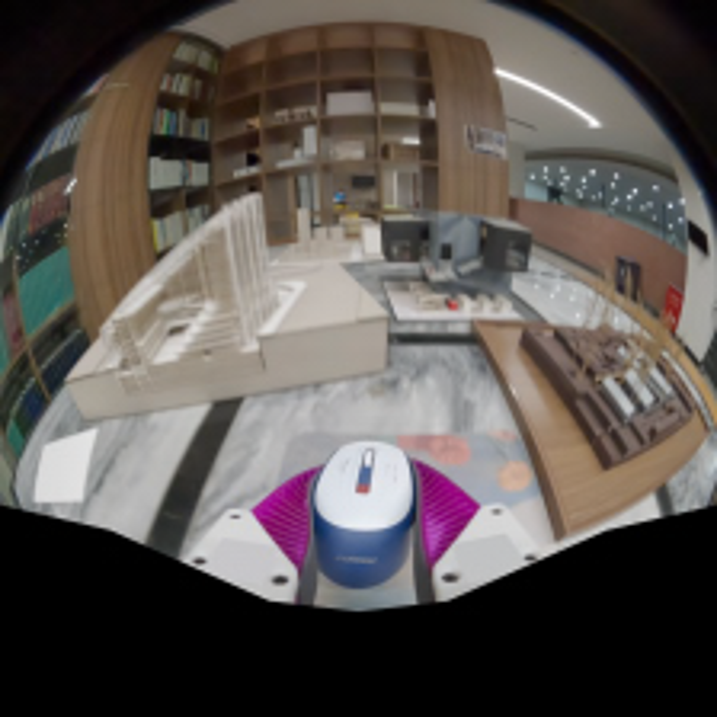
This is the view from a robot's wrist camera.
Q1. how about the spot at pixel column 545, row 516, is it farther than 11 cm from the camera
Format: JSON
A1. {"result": true}

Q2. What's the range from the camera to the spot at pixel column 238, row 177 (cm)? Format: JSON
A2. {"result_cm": 214.3}

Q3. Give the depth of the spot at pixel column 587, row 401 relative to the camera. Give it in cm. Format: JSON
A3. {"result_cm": 27.4}

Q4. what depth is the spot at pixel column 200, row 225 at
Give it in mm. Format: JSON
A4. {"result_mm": 2064}

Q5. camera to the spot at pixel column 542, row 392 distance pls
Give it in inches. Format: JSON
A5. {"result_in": 13.1}

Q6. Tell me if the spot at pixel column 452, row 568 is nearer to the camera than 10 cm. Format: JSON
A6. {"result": true}

